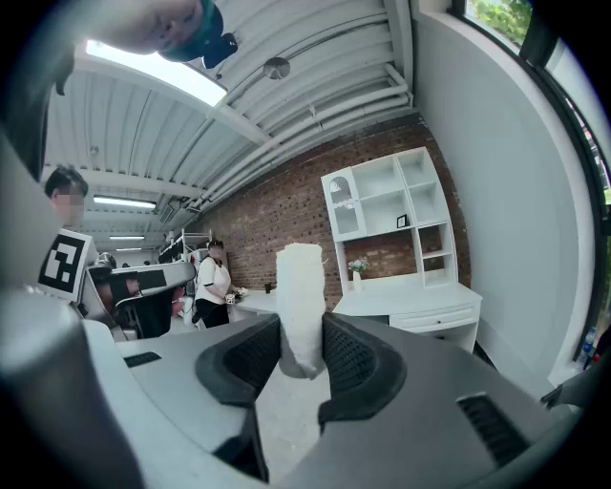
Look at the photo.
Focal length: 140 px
desk (x, y): column 410, row 299
pixel column 359, row 181 z-depth (cm): 138
pixel column 307, row 125 to pixel column 403, row 146 straight line (cm): 105
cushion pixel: not in view
